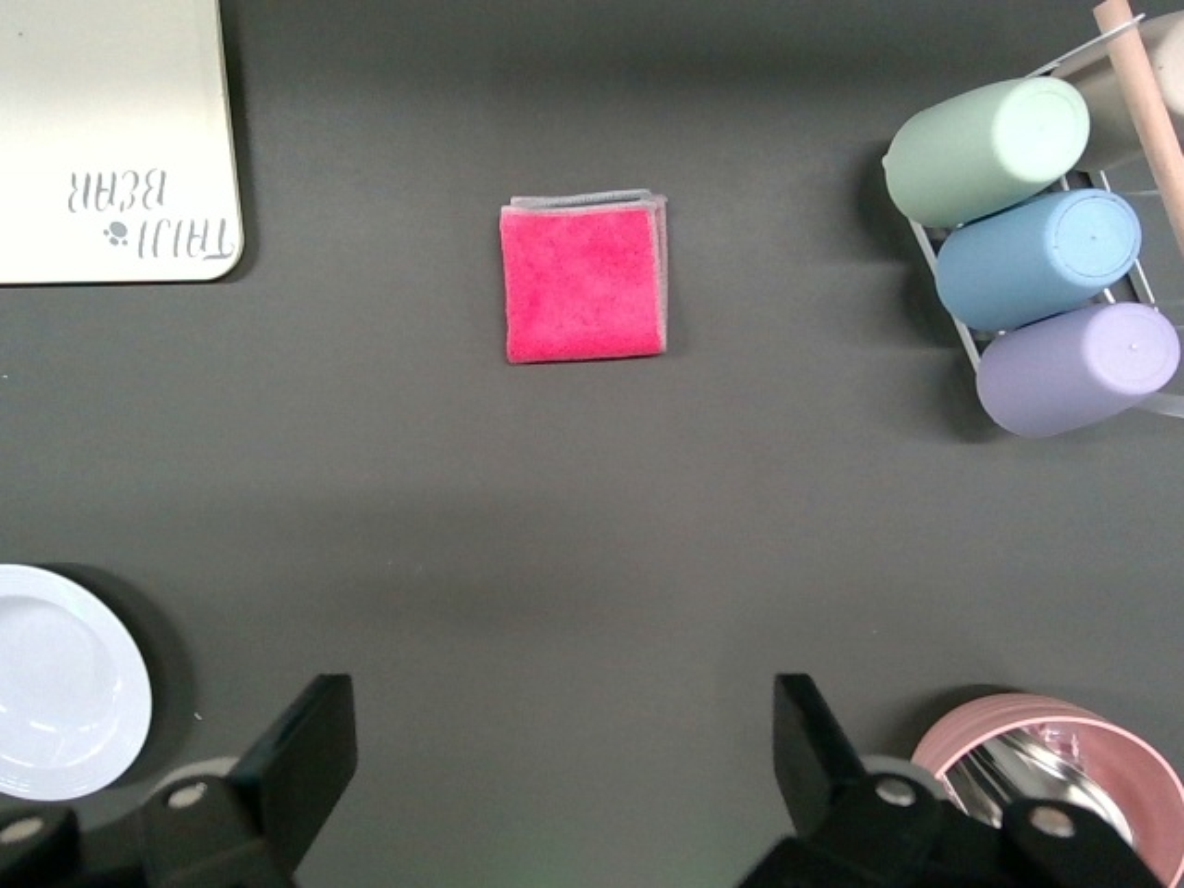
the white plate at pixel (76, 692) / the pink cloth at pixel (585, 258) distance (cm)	59.3
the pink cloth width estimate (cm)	11.8
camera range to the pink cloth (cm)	52.6
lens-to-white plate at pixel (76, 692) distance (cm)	63.6
